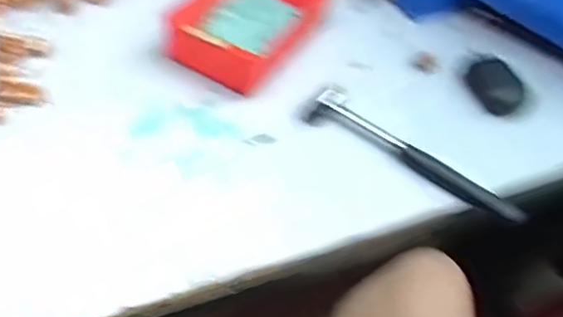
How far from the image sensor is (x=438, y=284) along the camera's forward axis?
23.47 inches

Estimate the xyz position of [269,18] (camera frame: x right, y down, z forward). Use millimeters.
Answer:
(-22, -174, 724)

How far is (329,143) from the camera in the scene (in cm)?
64.7

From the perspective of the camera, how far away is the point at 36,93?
578mm

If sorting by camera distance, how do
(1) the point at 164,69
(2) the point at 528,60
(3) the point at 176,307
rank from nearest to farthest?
1. (3) the point at 176,307
2. (1) the point at 164,69
3. (2) the point at 528,60

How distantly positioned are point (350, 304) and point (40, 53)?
46.1 cm

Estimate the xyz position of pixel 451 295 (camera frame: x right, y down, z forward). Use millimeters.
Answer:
(166, 143, 600)

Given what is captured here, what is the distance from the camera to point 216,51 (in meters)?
0.63

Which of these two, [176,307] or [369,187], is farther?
[369,187]

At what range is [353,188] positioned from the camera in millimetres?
657

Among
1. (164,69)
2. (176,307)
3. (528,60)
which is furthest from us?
(528,60)

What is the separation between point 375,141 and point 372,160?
0.02m

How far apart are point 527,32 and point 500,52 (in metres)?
0.04

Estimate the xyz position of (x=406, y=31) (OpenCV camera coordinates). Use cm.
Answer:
(15.7, -16.8, 81.9)

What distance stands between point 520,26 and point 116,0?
51.6 centimetres

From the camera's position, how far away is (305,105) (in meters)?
0.64

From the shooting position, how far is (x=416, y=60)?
2.458 ft

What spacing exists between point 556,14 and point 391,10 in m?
0.18

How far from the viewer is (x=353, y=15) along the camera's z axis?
32.00 inches

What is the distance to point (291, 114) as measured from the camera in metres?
0.65

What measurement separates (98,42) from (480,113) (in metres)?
0.49
